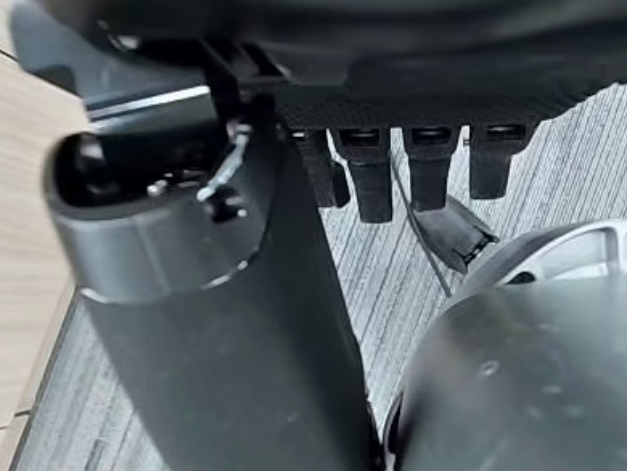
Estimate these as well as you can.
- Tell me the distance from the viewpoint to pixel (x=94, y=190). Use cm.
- 6.6 centimetres, roughly.
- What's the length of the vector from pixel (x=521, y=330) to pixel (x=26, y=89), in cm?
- roughly 57.9 centimetres
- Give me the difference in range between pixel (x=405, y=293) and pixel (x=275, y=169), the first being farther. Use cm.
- Roughly 50.5 centimetres farther from the camera.
